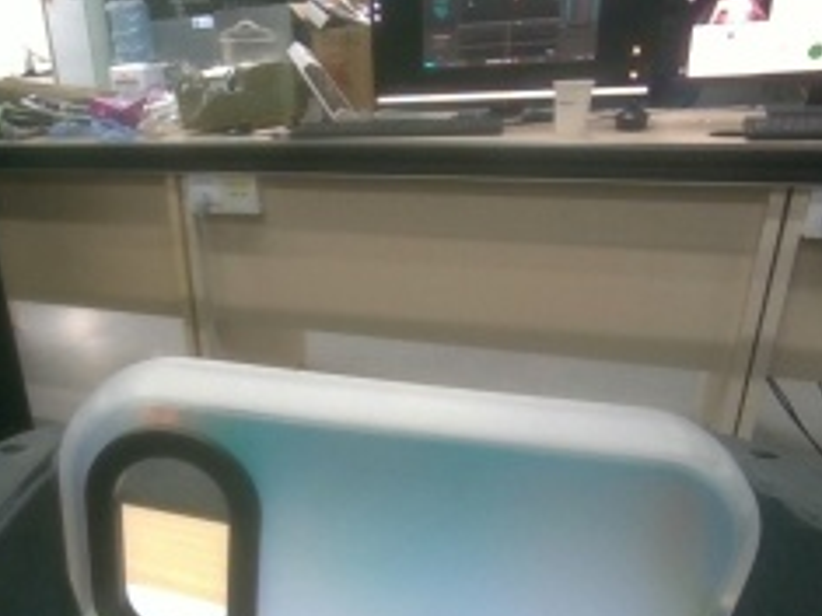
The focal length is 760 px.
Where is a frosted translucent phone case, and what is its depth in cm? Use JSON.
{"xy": [508, 537], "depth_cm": 7.7}
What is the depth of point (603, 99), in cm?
167.4
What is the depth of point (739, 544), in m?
0.075
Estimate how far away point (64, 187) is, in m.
1.793
